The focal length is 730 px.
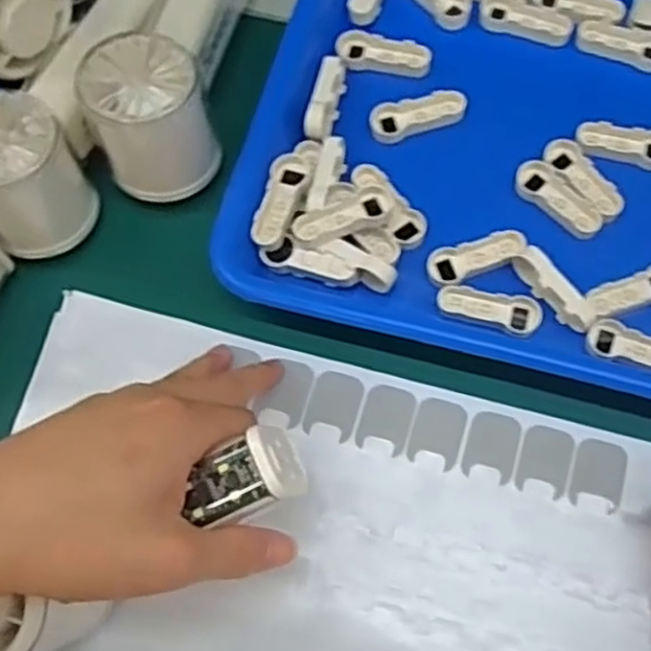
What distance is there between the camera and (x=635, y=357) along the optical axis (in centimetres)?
34.5

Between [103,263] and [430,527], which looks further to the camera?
[103,263]

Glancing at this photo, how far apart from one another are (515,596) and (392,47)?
11.66 inches

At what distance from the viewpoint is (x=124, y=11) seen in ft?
1.349

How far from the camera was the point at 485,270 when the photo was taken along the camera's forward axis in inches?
14.52

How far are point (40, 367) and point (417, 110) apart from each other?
0.237m

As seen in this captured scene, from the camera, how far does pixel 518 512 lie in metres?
0.326

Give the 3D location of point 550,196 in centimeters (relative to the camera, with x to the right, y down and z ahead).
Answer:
(11.9, -6.5, 38.0)

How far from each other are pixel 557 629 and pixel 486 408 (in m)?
0.108

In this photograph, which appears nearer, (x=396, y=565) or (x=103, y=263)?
(x=396, y=565)

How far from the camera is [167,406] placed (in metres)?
0.272

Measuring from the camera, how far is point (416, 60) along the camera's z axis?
415 mm

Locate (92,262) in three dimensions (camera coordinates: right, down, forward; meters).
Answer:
(-0.118, -0.029, 0.401)

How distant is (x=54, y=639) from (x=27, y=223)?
0.198 metres

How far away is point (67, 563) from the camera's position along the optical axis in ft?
0.774

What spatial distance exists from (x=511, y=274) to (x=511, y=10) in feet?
0.523

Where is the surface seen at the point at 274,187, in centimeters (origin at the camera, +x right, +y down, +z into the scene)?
(-2.3, -6.7, 38.4)

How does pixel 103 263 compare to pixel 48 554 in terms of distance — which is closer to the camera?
pixel 48 554

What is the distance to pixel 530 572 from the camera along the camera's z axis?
31.5 cm

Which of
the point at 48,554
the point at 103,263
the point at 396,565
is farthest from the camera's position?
the point at 103,263

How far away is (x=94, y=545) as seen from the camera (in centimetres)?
23.9

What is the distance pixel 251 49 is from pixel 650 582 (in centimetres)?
35.2

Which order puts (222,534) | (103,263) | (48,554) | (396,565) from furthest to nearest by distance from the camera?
1. (103,263)
2. (396,565)
3. (222,534)
4. (48,554)
